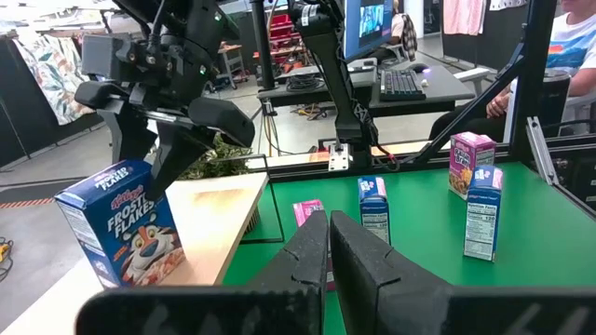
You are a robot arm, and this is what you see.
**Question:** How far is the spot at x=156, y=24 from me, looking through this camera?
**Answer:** Estimated at 0.270 metres.

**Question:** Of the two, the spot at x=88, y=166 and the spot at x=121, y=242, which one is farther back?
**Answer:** The spot at x=88, y=166 sits farther back.

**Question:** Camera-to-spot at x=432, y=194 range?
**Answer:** Approximately 0.624 metres.

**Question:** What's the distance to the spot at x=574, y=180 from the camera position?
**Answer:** Its depth is about 0.681 metres.

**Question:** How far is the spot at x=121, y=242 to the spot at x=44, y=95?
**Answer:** ~5.275 metres

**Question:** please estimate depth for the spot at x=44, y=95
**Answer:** About 4.143 metres from the camera.

